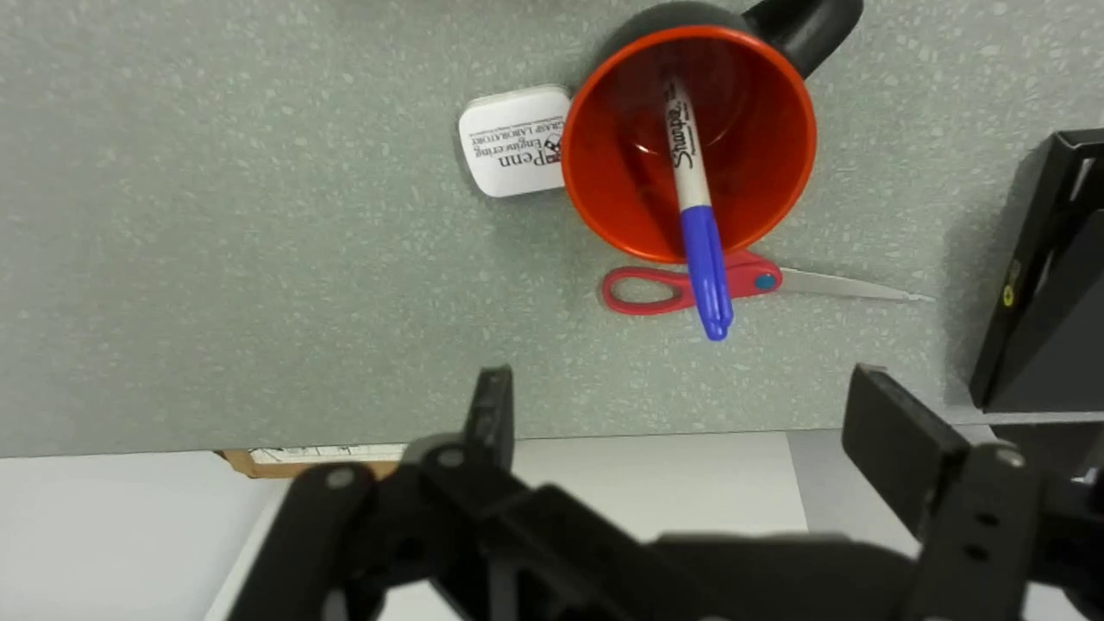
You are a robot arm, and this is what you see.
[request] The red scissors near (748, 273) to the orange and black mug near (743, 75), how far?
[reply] About 11.0 cm.
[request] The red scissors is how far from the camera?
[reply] About 33.8 cm.
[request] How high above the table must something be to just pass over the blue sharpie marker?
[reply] About 11.5 cm.
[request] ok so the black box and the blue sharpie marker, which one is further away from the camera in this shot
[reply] The black box.
